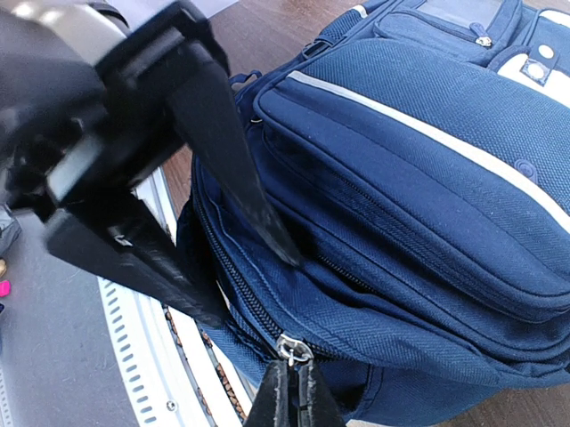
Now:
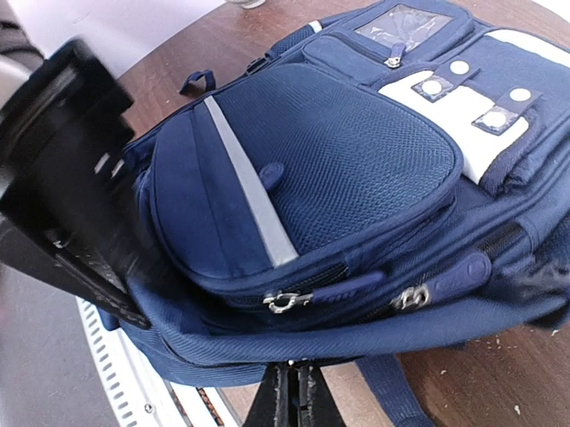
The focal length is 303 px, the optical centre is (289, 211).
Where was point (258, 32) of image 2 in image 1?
[306, 17]
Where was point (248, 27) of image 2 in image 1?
[295, 10]
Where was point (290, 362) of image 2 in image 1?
moved
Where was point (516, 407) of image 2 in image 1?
out of view
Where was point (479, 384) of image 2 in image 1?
[516, 404]
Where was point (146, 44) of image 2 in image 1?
hidden
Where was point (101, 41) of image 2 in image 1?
[138, 16]
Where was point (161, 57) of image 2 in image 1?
hidden
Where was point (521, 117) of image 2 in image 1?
out of view
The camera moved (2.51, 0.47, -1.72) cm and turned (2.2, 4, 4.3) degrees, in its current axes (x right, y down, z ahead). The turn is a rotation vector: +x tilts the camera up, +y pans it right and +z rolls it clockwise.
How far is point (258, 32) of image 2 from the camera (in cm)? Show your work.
Same point in image 1: (306, 17)
Lens distortion: too large to triangulate
Depth by eye ≈ 41.5 cm
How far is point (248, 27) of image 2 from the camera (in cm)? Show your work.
Same point in image 1: (295, 10)
Lens distortion: too large to triangulate
Depth by eye ≈ 43.1 cm
